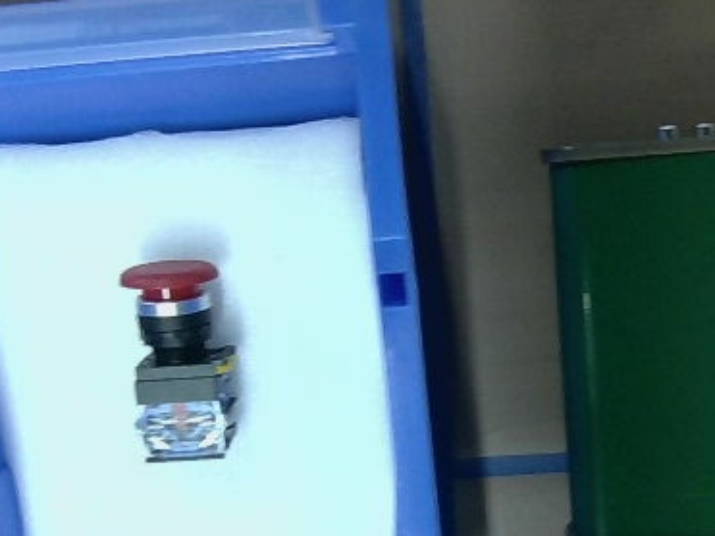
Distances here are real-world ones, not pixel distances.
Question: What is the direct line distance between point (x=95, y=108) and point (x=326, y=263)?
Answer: 10.8 centimetres

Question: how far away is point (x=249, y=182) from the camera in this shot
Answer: 37.3 centimetres

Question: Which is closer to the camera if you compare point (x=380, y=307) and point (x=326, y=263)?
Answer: Point (x=380, y=307)

